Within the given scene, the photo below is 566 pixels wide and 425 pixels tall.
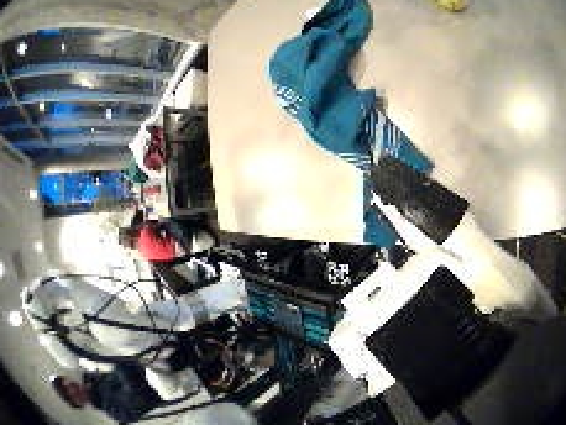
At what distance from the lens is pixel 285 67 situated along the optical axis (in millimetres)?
281

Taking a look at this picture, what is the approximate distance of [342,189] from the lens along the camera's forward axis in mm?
342

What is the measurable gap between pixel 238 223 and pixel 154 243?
170.2 centimetres

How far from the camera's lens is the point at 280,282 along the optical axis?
0.433 m

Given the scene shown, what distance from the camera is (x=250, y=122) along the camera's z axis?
49.6cm

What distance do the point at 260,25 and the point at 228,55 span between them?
18.9cm

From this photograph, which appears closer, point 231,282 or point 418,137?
point 418,137

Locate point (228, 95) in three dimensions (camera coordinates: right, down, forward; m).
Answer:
(-0.196, -0.402, 0.561)

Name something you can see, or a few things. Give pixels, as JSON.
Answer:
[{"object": "table", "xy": [544, 114]}]

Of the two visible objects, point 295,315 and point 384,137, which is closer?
point 384,137

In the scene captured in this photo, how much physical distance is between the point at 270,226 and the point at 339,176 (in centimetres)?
23.8

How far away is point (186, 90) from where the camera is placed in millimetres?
1687

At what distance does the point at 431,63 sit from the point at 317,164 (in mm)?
283

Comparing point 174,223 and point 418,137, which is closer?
point 418,137

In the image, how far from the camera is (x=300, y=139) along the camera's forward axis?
389 millimetres

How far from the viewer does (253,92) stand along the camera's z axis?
0.471 m

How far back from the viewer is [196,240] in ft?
6.788

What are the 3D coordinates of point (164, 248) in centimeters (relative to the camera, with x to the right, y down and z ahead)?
(-126.4, 41.6, 183.0)
